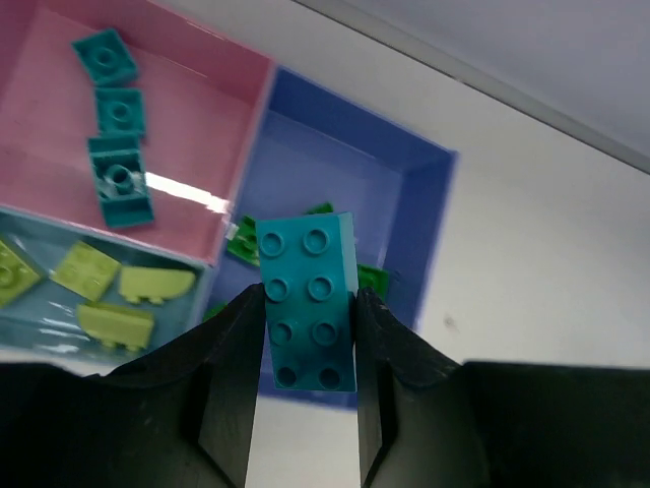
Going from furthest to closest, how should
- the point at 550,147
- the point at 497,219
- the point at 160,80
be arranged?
the point at 550,147 → the point at 497,219 → the point at 160,80

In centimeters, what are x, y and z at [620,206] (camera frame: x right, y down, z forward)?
(40.1, -5.8, 52.5)

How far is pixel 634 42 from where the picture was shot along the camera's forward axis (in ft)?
1.232

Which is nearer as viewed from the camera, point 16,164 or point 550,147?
point 16,164

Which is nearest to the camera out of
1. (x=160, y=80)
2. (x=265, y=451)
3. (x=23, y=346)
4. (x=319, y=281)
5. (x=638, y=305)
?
(x=319, y=281)

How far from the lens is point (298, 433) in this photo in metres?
0.348

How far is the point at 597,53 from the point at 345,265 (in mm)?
431

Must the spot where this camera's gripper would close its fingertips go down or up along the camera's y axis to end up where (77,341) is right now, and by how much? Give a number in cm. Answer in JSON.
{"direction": "down", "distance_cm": 4.7}

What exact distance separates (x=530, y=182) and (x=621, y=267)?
0.195m

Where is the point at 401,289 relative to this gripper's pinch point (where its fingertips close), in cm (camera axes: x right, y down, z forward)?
(7.5, 1.7, 19.4)

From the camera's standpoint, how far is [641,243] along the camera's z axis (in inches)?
21.29

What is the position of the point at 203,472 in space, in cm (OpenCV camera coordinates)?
(-2.3, 4.3, 7.7)

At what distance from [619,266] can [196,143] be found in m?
0.547

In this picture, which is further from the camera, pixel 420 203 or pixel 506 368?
pixel 420 203

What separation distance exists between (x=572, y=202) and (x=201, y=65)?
1.489 ft

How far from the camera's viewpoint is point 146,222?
28.0 cm

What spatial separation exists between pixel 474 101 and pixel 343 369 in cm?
39.5

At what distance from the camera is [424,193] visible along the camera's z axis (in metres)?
0.357

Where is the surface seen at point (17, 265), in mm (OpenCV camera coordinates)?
(-194, 10, 251)

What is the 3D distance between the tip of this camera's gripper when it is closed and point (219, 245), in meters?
0.124

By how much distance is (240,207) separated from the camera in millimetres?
329

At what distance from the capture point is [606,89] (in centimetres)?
45.0

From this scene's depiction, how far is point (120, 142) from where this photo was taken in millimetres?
272

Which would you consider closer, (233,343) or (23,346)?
(233,343)

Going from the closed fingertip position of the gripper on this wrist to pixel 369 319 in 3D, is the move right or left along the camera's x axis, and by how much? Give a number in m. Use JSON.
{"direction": "right", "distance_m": 0.019}

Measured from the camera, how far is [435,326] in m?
0.407

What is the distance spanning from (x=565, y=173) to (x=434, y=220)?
268 millimetres
